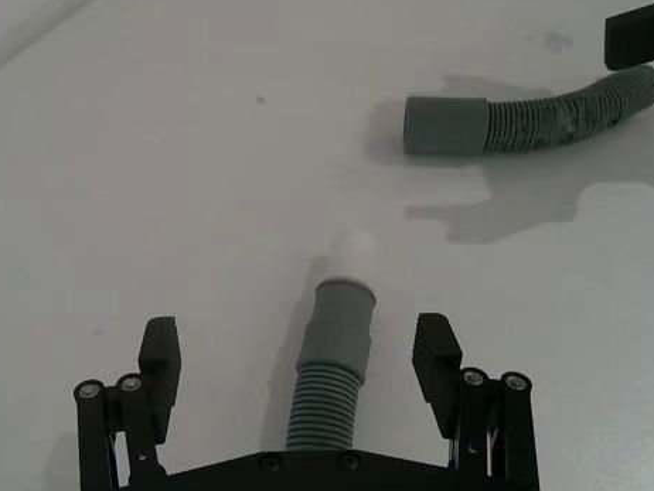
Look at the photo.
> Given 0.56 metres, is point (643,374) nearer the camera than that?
Yes
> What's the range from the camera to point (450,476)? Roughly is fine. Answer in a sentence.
I'd estimate 0.11 metres.
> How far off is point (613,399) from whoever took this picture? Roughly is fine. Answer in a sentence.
I'd say 0.25 metres.
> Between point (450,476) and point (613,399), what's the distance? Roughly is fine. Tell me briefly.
Close to 0.17 metres.
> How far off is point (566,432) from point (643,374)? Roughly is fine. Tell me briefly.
About 0.05 metres, straight-line.
